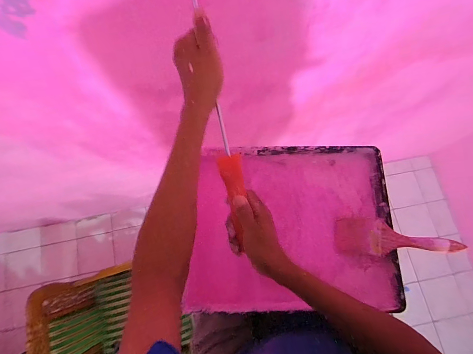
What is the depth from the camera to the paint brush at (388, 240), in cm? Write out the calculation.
Edge pixels: (333, 238), (466, 246)
Real size across the view ≈ 22.2 cm
Size in the image = √((466 - 333)² + (246 - 238)²) = 133 px
Focal length ≈ 270 px
Depth = focal length · real size / size in the image = 270 · 22.2 / 133 = 45.1 cm
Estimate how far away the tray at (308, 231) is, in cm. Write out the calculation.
Edge pixels: (183, 299), (406, 300)
Real size across the view ≈ 40.9 cm
Size in the image = √((406 - 183)² + (300 - 299)²) = 223 px
Depth = focal length · real size / size in the image = 270 · 40.9 / 223 = 49.5 cm
